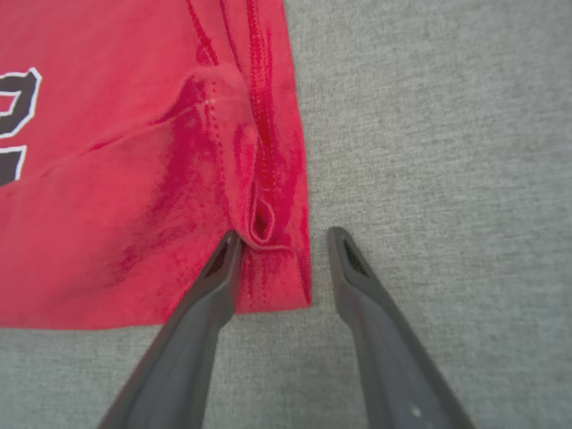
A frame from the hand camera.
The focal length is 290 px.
camera to the spot at pixel (214,284) distance pls
In millimeters, please. Number only.
=> 81
Give the depth of the spot at pixel (549,18) relative to the camera. In millimeters, please. Number only.
=> 96
How much distance separates the camera from the spot at pixel (144,330) (millimeters)? Number only.
=> 112
How long would a straight line from the spot at pixel (144,330) to the spot at pixel (214,284) be (millimeters)? Number only.
=> 54
Calculate the distance from the spot at pixel (320,261) to the spot at pixel (433,323). In millimeters, please. Number only.
=> 37
what is distance of the spot at pixel (454,88) to the camera
In millimeters, please. Number only.
=> 98
